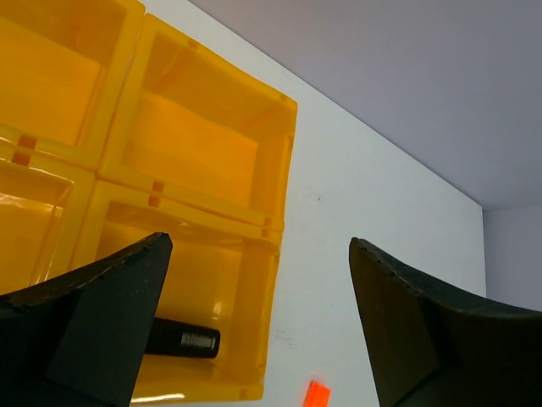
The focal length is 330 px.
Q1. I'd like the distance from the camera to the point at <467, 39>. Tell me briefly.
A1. About 13.2 in from the camera.

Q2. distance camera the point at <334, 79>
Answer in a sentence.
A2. The depth is 16.5 in.

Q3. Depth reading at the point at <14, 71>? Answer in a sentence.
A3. I'd estimate 9.1 in.

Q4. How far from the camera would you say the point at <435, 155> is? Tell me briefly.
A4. Maybe 22.4 in.

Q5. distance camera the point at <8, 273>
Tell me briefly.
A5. About 8.4 in from the camera.

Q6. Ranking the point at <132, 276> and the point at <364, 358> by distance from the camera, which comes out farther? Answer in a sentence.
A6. It would be the point at <364, 358>.

